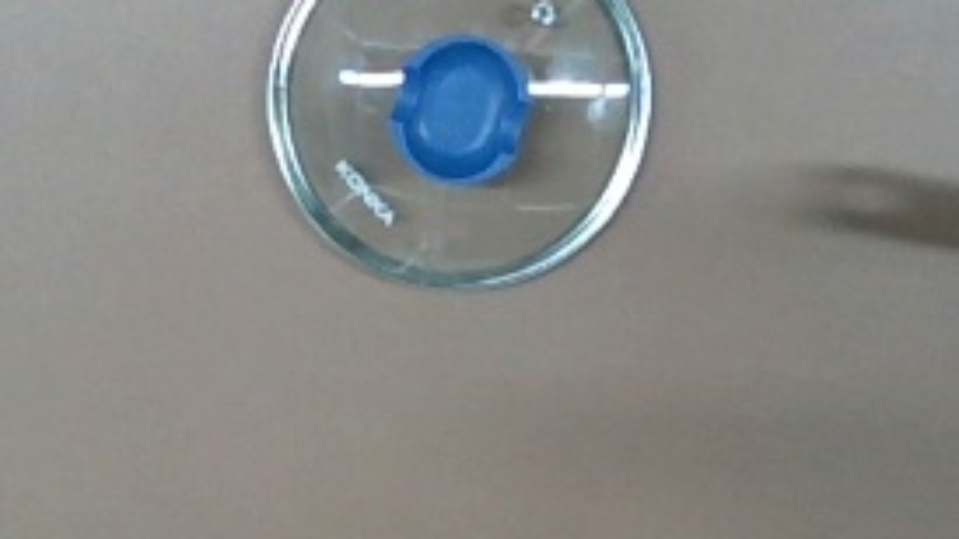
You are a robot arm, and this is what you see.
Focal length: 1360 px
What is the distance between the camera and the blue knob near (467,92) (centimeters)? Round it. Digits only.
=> 56
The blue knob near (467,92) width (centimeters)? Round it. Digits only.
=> 5
